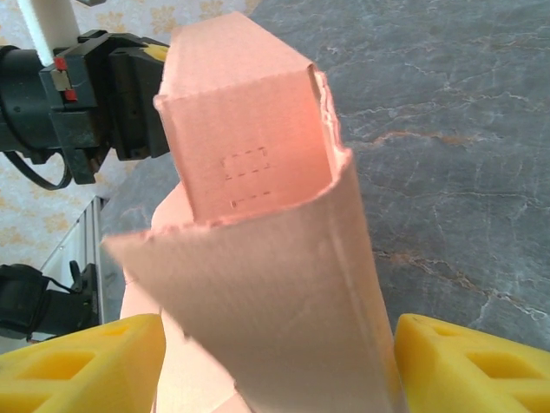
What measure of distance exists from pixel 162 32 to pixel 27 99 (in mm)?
554

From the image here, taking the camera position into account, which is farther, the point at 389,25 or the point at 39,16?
the point at 389,25

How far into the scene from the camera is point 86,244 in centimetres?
68.0

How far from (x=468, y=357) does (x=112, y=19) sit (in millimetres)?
731

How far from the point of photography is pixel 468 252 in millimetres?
219

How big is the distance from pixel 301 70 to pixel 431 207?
0.674ft

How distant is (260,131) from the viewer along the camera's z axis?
0.08m

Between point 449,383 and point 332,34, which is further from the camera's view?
point 332,34

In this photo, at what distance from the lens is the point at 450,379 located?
66mm

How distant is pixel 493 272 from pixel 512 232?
28mm

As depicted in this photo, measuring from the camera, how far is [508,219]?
211 millimetres

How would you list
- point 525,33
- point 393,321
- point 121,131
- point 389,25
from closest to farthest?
point 121,131
point 393,321
point 525,33
point 389,25

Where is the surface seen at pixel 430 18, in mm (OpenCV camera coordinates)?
(152, -183, 323)

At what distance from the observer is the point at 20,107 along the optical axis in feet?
0.59

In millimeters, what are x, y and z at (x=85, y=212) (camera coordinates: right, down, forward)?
(-427, 13, 764)

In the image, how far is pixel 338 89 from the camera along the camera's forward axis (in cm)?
36.9

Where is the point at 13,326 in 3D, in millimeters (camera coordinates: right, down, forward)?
(-349, 160, 454)

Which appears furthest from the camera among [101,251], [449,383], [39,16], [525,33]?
[101,251]

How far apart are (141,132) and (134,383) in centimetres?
15.6

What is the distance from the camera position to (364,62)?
14.15 inches

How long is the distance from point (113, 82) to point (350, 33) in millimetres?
311

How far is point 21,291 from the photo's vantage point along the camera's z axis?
46.0 cm

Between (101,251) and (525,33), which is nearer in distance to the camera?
(525,33)
